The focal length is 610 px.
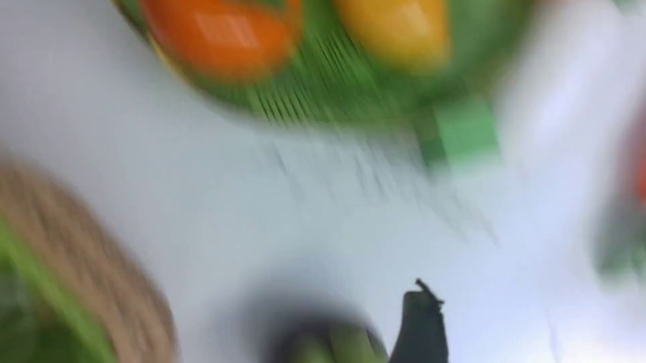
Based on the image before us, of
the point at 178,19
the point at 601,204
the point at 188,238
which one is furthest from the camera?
the point at 601,204

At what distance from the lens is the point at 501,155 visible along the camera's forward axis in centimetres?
36.0

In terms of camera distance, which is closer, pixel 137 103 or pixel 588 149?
pixel 137 103

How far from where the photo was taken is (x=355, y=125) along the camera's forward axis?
0.35 meters

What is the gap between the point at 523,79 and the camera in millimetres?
358

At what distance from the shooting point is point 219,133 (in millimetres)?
359

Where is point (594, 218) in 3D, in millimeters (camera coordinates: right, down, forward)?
(186, 26, 410)

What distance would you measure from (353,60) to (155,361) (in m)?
0.19

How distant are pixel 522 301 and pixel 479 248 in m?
0.04

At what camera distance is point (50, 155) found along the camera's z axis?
337mm

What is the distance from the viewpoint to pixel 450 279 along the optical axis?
38.0 centimetres

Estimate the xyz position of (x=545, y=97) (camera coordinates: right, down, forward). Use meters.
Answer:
(0.136, -0.051, 0.365)

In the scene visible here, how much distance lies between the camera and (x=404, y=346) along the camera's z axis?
0.293 feet

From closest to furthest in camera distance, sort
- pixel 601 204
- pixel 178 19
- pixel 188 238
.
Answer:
pixel 178 19 → pixel 188 238 → pixel 601 204

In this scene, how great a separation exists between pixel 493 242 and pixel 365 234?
87 mm

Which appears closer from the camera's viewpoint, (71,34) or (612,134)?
(71,34)

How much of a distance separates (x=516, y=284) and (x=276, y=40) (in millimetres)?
219

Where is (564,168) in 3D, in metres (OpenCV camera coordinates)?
(0.166, -0.009, 0.410)

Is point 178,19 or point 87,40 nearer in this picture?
point 178,19

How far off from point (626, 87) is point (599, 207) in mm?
93

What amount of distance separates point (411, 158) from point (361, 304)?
0.10m

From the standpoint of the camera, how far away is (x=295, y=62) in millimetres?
355

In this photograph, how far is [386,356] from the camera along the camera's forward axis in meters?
0.33
